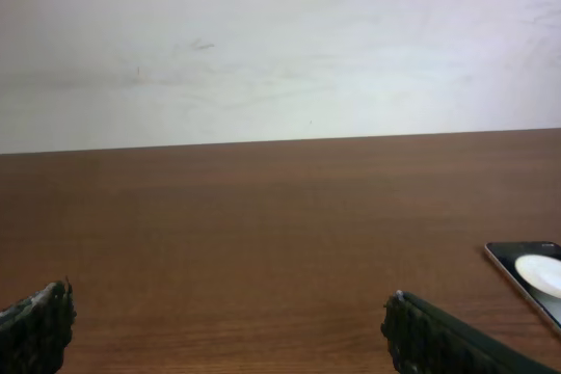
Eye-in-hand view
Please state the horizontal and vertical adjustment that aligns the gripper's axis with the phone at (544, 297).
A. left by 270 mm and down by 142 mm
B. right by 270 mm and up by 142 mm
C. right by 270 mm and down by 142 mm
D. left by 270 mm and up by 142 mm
C
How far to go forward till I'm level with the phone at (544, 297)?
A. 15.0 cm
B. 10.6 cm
A
